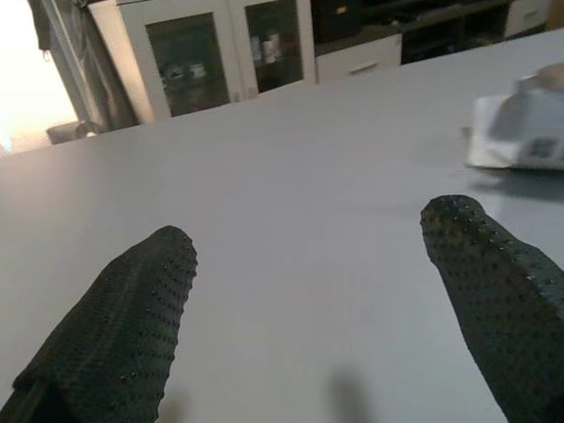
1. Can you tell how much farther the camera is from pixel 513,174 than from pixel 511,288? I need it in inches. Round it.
9 inches.
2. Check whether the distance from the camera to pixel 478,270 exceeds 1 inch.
Yep.
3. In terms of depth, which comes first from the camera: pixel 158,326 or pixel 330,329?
Pixel 158,326.
